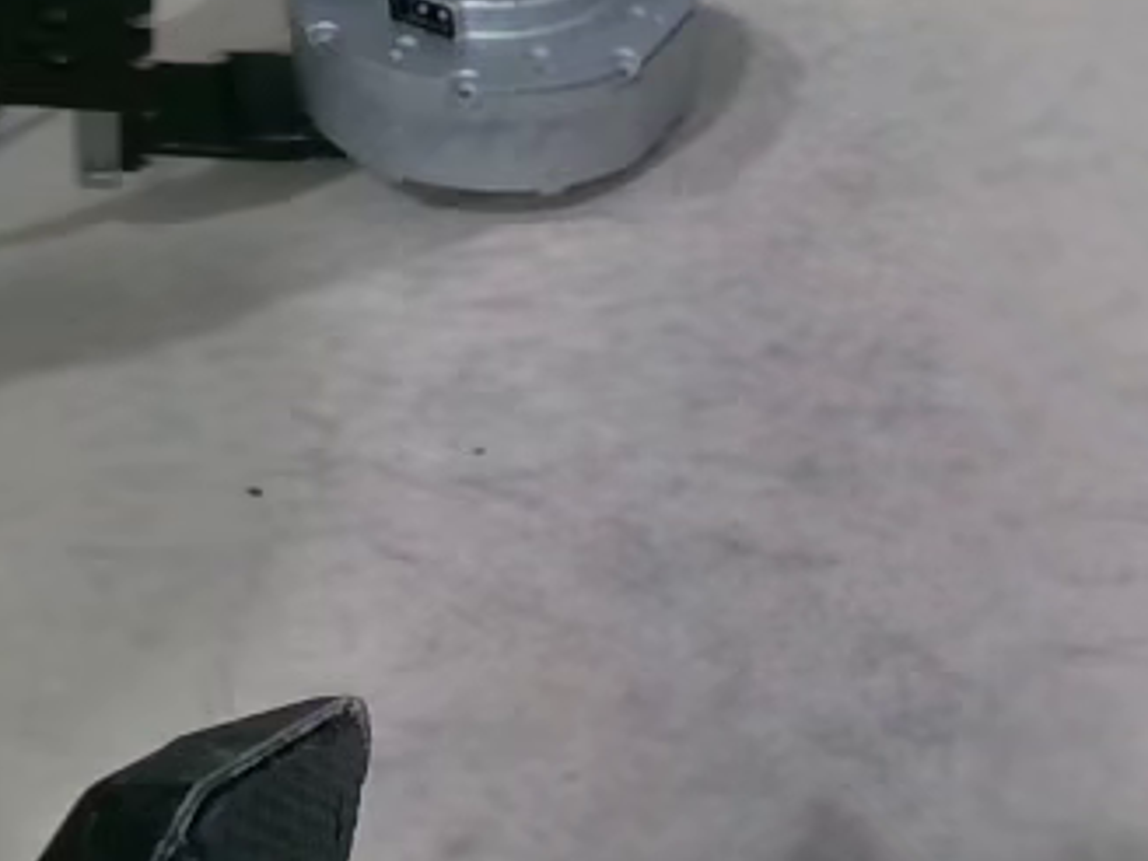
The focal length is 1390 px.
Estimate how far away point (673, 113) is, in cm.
31.6
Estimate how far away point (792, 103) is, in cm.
33.9
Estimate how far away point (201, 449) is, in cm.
27.4
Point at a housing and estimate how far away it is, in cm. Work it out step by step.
Position in the image: (491, 33)
Opposite edges: (292, 31), (684, 31)
Size in pixels = 684 - 292 = 392 px
Actual size ≈ 8.4 cm
Depth = focal length * actual size / size in pixels = 1390 * 8.4 / 392 = 29.8 cm
